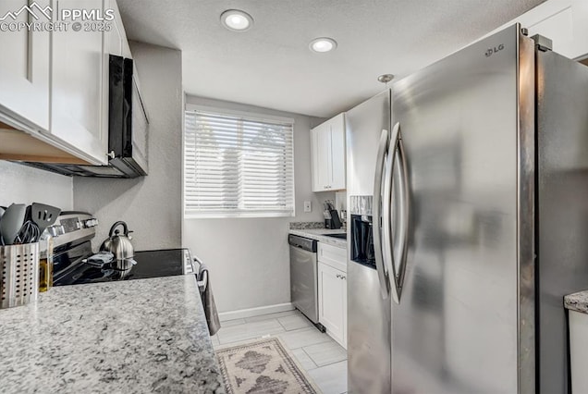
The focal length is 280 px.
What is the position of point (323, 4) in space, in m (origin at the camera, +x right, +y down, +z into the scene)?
(0.16, -1.05, 1.54)

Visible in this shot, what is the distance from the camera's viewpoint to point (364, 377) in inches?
62.2

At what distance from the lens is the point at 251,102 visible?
120 inches

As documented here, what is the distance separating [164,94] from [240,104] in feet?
3.90

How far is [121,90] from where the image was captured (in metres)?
1.15

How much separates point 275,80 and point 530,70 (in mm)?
1961

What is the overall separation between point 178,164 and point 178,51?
2.67ft

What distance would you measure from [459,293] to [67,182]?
6.96 ft

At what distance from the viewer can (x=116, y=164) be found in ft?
4.12

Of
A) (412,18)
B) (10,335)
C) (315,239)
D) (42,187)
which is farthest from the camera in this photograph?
(315,239)

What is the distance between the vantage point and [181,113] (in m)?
2.06

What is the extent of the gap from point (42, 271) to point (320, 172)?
2.63m

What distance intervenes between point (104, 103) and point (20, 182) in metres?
0.48

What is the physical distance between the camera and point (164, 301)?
0.90m

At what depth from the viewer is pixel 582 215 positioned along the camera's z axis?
1.07 meters

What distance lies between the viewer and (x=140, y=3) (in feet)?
5.05

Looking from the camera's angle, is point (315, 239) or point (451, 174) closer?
point (451, 174)

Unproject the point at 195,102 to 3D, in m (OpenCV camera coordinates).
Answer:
(-1.02, -0.98, 2.92)

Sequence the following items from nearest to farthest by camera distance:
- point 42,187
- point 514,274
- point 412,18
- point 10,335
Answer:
point 10,335 < point 514,274 < point 42,187 < point 412,18

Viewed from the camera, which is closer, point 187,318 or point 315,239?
point 187,318

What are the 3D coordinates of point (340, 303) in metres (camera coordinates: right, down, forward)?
(0.39, 0.89, 2.36)

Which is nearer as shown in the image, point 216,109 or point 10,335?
point 10,335

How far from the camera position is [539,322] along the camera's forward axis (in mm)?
919
